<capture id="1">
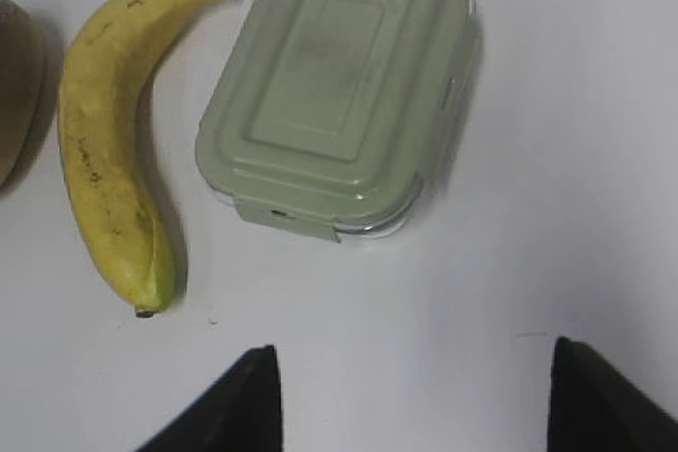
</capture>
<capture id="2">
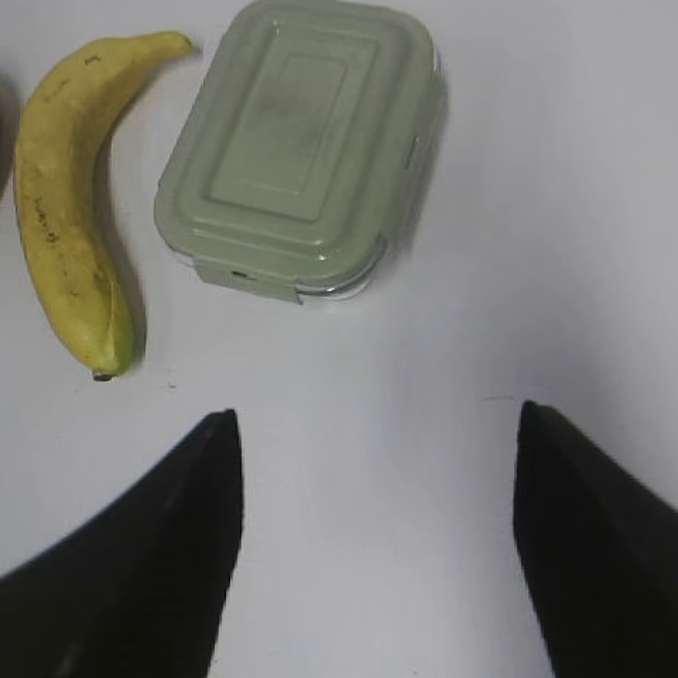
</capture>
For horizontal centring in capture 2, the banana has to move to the right.
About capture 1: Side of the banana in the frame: left.
